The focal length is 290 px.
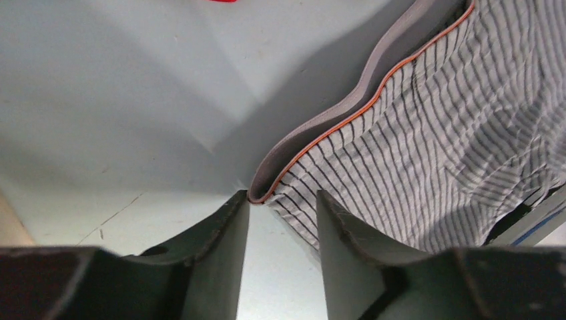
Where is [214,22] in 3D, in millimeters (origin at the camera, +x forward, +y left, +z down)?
(108, 27, -52)

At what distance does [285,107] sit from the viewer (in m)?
0.14

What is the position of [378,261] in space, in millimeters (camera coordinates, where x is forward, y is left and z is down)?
(59, -19, 21)

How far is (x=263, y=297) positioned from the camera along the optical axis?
216 millimetres

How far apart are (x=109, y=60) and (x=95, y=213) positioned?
69mm

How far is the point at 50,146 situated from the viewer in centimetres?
10.7

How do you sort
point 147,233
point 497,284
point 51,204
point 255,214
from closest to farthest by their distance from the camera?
point 497,284, point 51,204, point 147,233, point 255,214

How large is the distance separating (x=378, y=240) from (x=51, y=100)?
0.389 ft

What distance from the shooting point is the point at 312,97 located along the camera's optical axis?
5.62 inches

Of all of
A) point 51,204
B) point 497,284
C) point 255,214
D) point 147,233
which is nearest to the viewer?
point 497,284

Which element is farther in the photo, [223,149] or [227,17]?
[223,149]

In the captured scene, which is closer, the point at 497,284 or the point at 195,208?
the point at 497,284

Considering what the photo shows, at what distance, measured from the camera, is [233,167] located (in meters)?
0.14

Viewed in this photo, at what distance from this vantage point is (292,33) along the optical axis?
0.12 meters

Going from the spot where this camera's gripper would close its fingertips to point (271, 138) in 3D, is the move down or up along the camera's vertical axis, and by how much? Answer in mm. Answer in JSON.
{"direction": "up", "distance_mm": 30}

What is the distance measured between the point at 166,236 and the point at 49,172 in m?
0.06

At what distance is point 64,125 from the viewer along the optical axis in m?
0.10

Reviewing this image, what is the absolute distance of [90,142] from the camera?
0.367 feet

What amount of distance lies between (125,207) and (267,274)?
110mm

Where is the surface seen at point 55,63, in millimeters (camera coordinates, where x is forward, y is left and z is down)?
(95, 77, -33)

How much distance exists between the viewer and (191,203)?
146mm

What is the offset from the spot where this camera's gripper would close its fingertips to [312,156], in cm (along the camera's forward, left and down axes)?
(1.2, -1.7, -2.1)

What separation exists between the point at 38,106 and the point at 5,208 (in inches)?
1.71

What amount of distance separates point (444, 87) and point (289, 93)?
105 mm

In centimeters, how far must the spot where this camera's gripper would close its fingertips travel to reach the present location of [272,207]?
2.3

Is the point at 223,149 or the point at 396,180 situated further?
the point at 396,180

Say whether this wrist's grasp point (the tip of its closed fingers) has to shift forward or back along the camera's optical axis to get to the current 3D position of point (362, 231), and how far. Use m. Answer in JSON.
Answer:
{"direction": "back", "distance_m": 0.059}
